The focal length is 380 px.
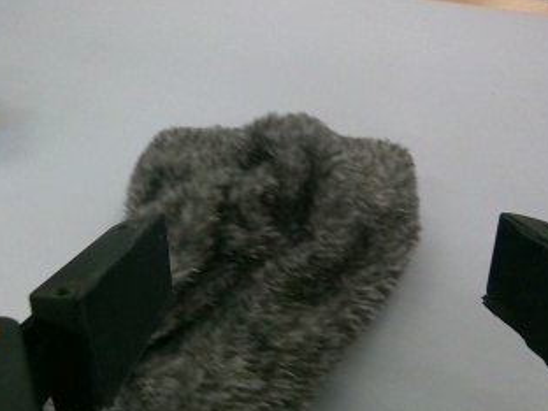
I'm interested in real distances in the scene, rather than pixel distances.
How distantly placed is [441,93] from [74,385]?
27.5 centimetres

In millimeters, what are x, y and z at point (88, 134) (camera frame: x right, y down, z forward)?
(-132, -51, 281)

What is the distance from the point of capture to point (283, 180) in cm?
15.0

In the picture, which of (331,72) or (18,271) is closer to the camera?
(18,271)

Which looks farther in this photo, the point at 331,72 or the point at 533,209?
the point at 331,72

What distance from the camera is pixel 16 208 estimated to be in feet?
0.790

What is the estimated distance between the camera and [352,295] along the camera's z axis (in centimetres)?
14.0

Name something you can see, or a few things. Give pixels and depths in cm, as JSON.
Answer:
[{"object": "grey fuzzy cloth", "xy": [278, 252], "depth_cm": 14.5}]

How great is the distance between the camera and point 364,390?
151 millimetres

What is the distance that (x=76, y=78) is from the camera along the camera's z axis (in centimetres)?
33.4

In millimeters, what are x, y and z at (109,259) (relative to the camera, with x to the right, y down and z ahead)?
(-31, 10, 75)

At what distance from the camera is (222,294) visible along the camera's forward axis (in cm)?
14.5

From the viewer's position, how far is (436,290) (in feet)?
0.571

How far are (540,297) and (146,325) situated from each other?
8.4 centimetres

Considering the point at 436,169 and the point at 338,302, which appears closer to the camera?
the point at 338,302

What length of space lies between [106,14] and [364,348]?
0.422 m

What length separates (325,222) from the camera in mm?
140

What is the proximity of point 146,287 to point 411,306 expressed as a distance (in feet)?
0.420
